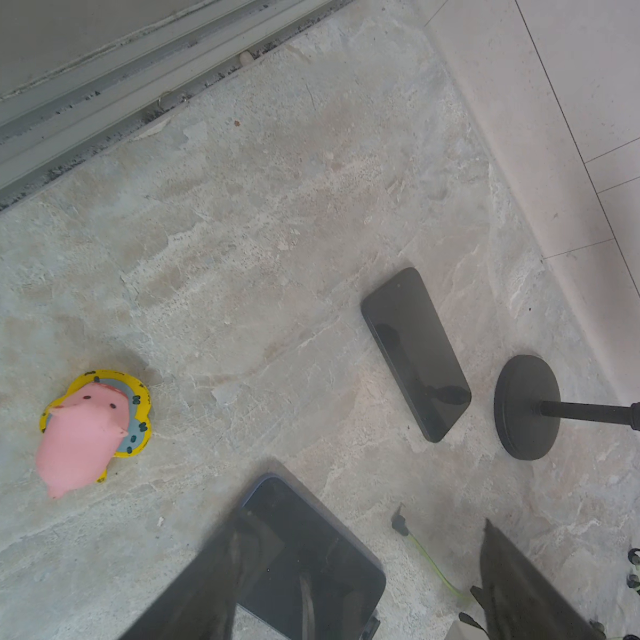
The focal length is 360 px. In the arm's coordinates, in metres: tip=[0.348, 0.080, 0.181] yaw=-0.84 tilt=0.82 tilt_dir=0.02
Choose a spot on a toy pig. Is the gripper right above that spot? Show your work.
Toy pig: pixel (84, 434)
Spot straight below the gripper: (217, 441)
Offset right in the picture ≈ -0.067 m
Offset up in the picture ≈ 0.014 m
Picture right, in the arm's axes = (cos(yaw), sin(yaw)) = (cos(-0.84), sin(-0.84)) = (0.667, -0.745)
Picture up, in the arm's axes = (-sin(yaw), cos(yaw)) = (0.745, 0.667)
Move = offset right × picture right + offset up × picture up = -0.067 × (0.667, -0.745) + 0.014 × (0.745, 0.667) = (-0.034, 0.059) m
Goal = tip + move = (0.348, 0.080) + (-0.034, 0.059) = (0.314, 0.139) m
Distance to move = √((-0.034)² + 0.059²) = 0.068 m
Lined up (within 0.02 m)? 0.068 ≥ 0.02, so no
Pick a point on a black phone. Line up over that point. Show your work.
Black phone: pixel (400, 314)
Spot straight below the gripper: (217, 441)
Offset right in the picture ≈ 0.145 m
Offset up in the picture ≈ 0.089 m
Picture right, in the arm's axes = (cos(yaw), sin(yaw)) = (cos(-0.84), sin(-0.84)) = (0.667, -0.745)
Picture up, in the arm's axes = (-sin(yaw), cos(yaw)) = (0.745, 0.667)
Move = offset right × picture right + offset up × picture up = 0.145 × (0.667, -0.745) + 0.089 × (0.745, 0.667) = (0.163, -0.049) m
Goal = tip + move = (0.348, 0.080) + (0.163, -0.049) = (0.511, 0.031) m
Distance to move = √(0.163² + (-0.049)²) = 0.170 m
Lined up already (within 0.02 m)? 0.170 ≥ 0.02, so no
